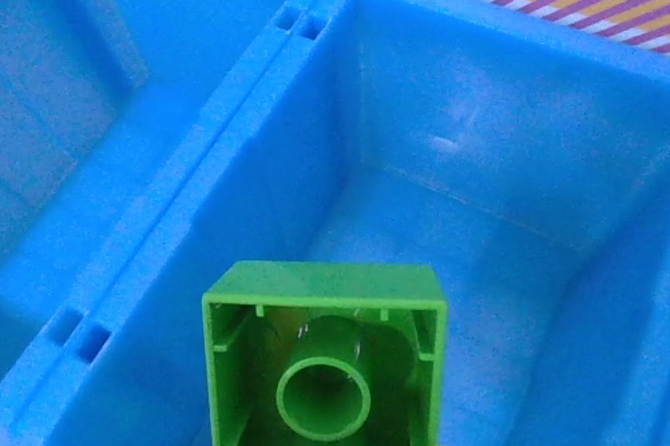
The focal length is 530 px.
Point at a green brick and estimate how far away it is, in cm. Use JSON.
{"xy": [325, 351], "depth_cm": 7.2}
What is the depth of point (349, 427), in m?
0.072
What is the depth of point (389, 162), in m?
0.269
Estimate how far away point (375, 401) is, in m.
0.083
